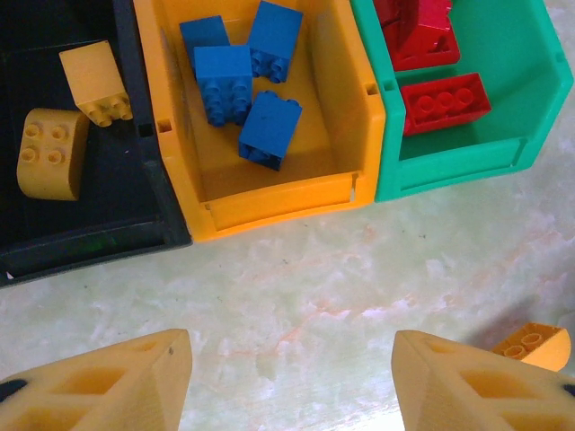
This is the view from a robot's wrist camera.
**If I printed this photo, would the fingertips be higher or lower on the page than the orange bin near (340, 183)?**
In the photo, the fingertips appear lower than the orange bin near (340, 183).

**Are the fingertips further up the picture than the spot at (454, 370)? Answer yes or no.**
Yes.

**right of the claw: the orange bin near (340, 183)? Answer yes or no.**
Yes.

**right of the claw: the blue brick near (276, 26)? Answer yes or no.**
No.

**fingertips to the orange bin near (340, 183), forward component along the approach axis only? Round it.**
13 centimetres.

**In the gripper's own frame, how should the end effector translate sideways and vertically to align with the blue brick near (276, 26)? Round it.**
Left: 1 centimetre, up: 7 centimetres.

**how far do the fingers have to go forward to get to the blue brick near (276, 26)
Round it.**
21 centimetres.

